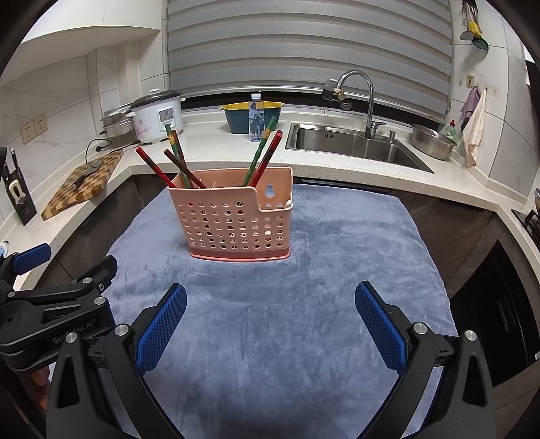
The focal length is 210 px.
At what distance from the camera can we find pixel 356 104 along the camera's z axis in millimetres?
950

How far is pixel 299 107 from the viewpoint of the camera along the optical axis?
996 mm

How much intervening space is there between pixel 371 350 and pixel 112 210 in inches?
31.78

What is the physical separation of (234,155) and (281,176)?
0.348 m

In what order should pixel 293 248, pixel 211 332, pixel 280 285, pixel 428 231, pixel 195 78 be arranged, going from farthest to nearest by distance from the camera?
pixel 195 78
pixel 428 231
pixel 293 248
pixel 280 285
pixel 211 332

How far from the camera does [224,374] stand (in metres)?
0.209

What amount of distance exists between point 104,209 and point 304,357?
0.710m

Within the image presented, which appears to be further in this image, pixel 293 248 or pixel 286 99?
pixel 286 99

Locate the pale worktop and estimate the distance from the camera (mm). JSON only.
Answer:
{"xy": [216, 142], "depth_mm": 734}

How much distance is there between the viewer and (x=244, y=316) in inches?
10.76

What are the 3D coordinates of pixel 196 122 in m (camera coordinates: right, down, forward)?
(-0.432, -0.602, 1.049)

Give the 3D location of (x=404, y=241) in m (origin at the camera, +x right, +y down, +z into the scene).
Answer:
(0.285, 0.032, 0.381)

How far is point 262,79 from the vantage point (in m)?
0.909

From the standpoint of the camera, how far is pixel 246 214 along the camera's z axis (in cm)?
29.9

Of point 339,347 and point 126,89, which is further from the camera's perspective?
point 126,89

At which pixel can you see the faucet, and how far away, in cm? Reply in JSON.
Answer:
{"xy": [371, 106], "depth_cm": 77.2}

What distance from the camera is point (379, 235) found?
39.3cm

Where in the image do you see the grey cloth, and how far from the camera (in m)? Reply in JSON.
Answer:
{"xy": [270, 388], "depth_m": 0.196}

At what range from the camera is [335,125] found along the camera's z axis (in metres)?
0.970

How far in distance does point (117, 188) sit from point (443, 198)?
3.739ft
